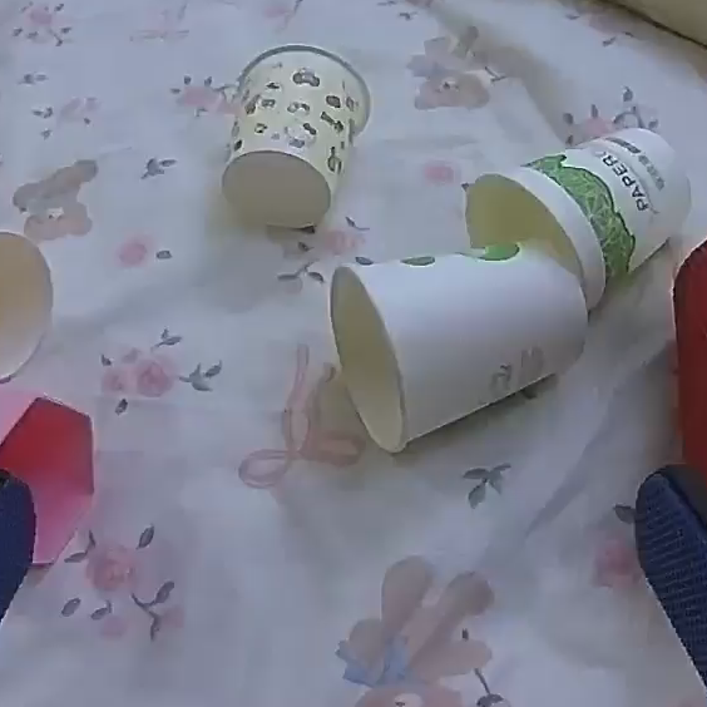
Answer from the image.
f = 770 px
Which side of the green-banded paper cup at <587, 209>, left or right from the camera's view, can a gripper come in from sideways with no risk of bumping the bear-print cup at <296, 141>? right
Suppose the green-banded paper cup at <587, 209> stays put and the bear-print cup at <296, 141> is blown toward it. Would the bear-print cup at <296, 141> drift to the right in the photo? yes
